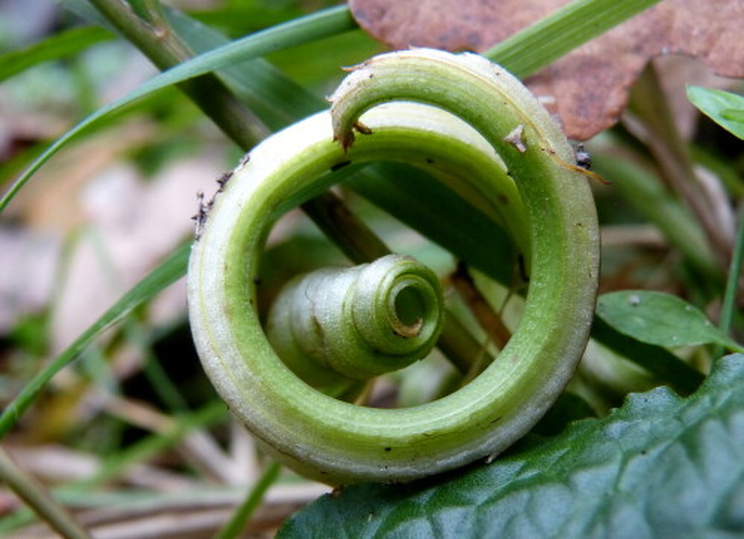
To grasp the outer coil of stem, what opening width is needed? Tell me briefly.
roughly 2.8 cm
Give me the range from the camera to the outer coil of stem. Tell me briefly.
Close to 10.7 cm.
